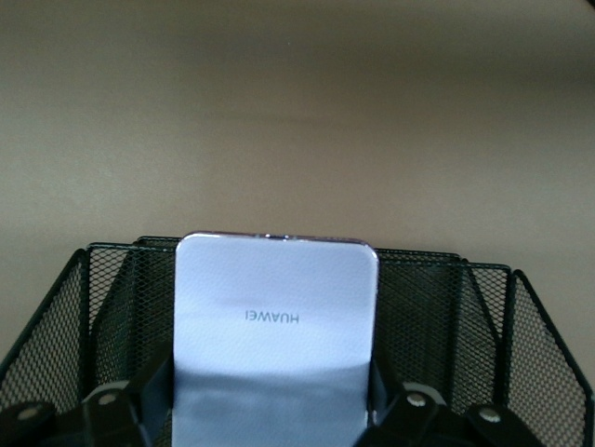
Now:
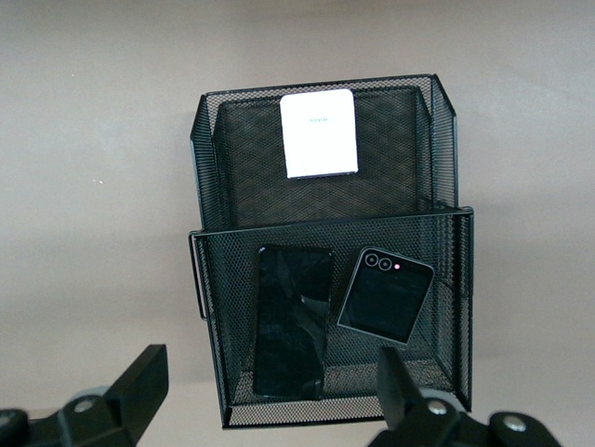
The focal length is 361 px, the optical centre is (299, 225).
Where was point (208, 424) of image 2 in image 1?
out of view
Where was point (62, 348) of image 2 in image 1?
out of view
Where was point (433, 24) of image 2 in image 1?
[492, 168]
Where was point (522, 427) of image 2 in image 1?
on the gripper
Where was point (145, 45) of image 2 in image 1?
[25, 122]
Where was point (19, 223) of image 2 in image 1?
out of view
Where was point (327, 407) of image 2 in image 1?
out of view
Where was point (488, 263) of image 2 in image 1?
out of view
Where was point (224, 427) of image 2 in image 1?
out of view
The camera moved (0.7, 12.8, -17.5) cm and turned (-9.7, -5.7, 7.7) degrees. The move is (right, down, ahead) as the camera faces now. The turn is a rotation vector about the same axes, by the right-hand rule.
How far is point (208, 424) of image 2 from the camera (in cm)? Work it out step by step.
Match in image 1: out of view, so can't triangulate
Estimated depth ≈ 52.3 cm
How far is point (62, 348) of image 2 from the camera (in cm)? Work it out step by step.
Match in image 1: out of view, so can't triangulate
Estimated depth ≈ 50.6 cm
